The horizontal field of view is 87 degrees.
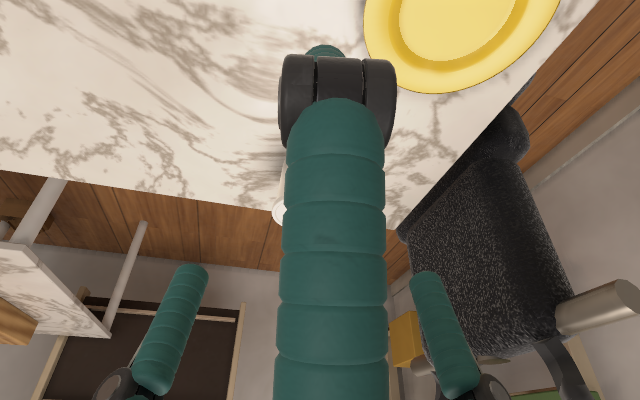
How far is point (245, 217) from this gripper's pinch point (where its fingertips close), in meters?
2.366

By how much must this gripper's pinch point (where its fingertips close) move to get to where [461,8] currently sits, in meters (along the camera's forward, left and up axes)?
(0.230, -0.154, 0.215)

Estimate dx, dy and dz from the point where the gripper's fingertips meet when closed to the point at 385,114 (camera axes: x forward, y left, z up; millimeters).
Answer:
(-85, -11, 21)

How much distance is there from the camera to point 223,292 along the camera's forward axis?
2.984 m

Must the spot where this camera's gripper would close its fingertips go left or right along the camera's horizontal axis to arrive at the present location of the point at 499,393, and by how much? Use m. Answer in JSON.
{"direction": "right", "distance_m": 0.060}

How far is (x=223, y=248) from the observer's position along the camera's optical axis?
2.839m

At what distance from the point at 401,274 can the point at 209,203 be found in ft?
6.328

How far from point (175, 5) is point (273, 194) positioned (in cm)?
35.4

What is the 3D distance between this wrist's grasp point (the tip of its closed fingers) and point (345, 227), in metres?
0.092

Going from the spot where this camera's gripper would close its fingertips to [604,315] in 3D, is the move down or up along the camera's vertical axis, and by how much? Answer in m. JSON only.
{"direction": "down", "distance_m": 0.132}

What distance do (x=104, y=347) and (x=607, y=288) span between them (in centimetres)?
250.4

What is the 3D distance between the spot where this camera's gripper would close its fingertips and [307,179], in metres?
0.090

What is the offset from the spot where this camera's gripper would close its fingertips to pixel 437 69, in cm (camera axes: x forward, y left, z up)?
(28.3, -14.7, 17.0)

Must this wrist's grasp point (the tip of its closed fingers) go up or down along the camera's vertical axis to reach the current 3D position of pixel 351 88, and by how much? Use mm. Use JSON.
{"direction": "up", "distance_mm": 24}

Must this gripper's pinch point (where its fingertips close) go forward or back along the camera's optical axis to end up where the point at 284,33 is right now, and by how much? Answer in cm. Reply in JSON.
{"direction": "forward", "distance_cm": 26.1}

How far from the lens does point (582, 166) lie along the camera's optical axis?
165.8 cm

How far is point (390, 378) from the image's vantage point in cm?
285.6

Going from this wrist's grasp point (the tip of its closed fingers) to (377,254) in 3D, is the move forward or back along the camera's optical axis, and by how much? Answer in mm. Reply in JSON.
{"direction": "back", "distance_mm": 89}

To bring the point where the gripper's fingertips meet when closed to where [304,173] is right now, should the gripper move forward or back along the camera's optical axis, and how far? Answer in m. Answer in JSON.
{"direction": "back", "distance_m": 0.089}

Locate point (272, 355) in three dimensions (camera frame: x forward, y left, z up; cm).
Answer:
(280.1, 39.5, -129.3)
